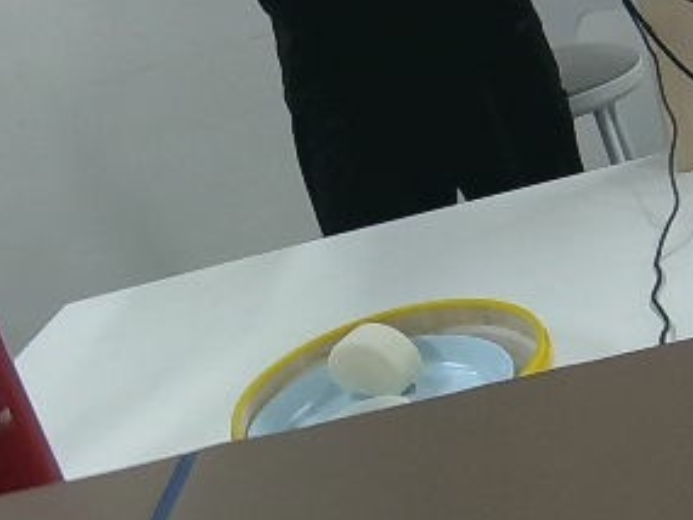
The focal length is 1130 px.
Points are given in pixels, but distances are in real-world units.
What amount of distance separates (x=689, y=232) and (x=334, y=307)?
338 millimetres

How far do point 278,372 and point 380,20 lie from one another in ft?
2.592

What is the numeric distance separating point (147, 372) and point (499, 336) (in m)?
0.418

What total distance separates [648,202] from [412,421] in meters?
0.588

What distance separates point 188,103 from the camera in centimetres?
253.4

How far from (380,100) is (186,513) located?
3.396ft

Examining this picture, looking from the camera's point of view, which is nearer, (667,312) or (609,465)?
(609,465)

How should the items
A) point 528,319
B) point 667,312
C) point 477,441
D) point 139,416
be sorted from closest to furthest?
point 477,441 < point 528,319 < point 667,312 < point 139,416

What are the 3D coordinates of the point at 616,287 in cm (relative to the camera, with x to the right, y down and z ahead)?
(22.5, 2.3, 92.8)

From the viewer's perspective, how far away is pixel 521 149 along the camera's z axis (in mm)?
1599

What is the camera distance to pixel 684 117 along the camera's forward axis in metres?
1.110

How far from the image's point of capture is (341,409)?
0.796 meters

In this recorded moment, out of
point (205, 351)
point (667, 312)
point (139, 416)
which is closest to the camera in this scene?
point (667, 312)

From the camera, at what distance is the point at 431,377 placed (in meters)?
0.789

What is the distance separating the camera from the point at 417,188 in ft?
5.174

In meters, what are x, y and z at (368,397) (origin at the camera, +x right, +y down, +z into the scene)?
(0.016, 0.097, 0.794)

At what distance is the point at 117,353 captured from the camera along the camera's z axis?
1.153m

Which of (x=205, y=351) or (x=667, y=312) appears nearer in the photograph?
(x=667, y=312)

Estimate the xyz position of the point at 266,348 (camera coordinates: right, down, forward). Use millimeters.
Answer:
(-73, 82, 1041)

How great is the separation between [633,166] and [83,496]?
2.552ft

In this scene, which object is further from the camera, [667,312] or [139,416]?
[139,416]

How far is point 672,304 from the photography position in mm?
864

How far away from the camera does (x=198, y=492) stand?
1.899 feet
